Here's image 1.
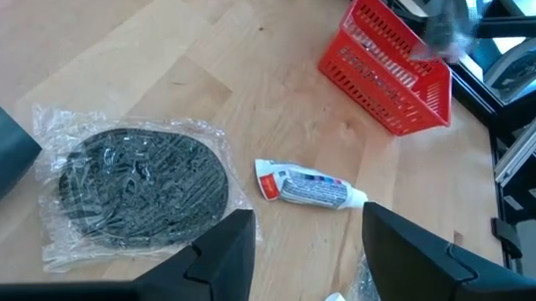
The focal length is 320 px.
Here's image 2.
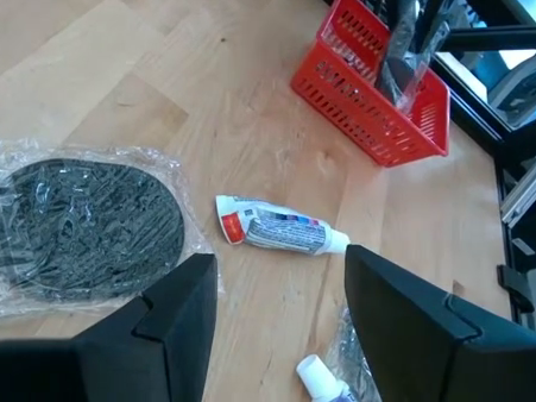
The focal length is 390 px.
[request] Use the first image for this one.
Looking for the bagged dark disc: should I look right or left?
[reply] Left.
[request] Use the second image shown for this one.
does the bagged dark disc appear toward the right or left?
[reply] Left.
